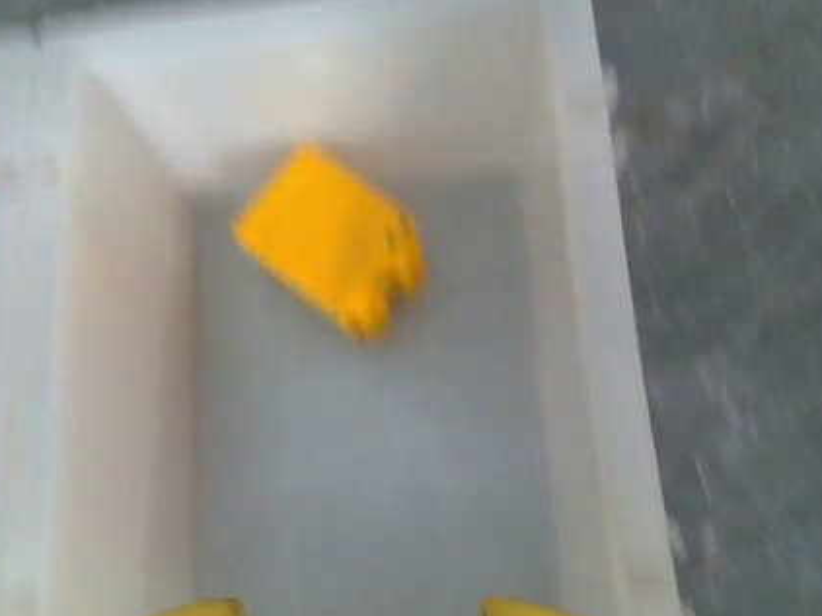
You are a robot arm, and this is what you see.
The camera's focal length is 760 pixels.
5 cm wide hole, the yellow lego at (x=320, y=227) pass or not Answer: yes
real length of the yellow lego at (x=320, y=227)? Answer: 4.8 cm
